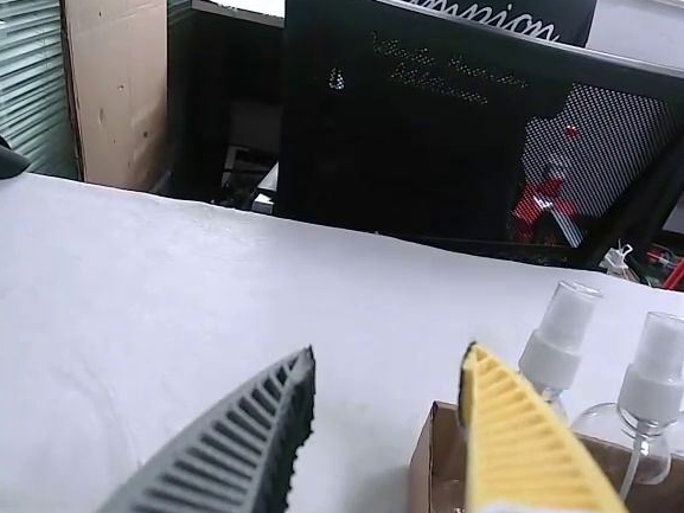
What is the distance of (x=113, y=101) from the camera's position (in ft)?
3.69

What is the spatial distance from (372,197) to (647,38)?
6.755ft

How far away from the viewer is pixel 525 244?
0.67 meters

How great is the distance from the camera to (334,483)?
293 mm

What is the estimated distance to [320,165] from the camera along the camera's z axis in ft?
2.14

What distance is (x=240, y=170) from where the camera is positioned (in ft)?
6.35

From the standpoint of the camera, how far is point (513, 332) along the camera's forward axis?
1.448ft

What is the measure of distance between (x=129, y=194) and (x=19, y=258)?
0.428 ft

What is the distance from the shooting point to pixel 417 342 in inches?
16.05

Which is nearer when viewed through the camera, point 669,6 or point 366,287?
point 366,287

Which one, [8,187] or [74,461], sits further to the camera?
[8,187]

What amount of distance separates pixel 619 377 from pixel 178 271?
0.36m

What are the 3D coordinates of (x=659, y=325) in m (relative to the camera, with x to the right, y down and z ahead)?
(0.125, 0.027, 0.209)

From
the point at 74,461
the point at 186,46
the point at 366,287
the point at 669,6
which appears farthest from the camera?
the point at 669,6

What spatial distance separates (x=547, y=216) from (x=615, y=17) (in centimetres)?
191.0

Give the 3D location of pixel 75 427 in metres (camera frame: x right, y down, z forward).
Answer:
(-0.144, 0.092, 0.295)

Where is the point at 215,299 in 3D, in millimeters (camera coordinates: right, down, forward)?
(-96, 32, 408)

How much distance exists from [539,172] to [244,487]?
0.59 metres

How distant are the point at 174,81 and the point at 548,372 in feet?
4.77

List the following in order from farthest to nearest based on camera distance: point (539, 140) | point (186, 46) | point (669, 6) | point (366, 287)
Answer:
point (669, 6)
point (186, 46)
point (539, 140)
point (366, 287)

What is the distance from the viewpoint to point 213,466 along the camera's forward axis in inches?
3.41

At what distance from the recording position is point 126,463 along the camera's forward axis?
0.924 feet
